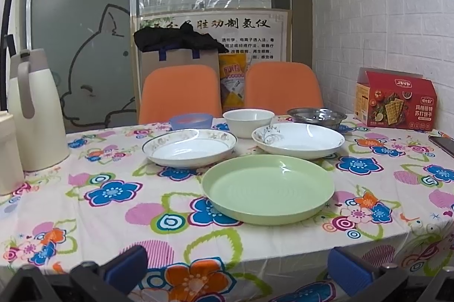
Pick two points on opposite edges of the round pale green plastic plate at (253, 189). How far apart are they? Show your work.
Actual size ≈ 17.8 cm
Edge pixels: (203, 190), (334, 190)
Apparent size = 334 - 203 = 131 px
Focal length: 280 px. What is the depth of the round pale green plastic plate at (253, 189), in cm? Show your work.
Distance = focal length · actual size / apparent size = 280 · 17.8 / 131 = 38.0 cm
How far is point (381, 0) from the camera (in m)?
0.810
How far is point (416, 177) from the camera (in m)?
0.418
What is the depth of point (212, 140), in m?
0.562
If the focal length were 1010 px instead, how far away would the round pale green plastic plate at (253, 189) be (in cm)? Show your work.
Distance = focal length · actual size / apparent size = 1010 · 17.8 / 131 = 137.2 cm
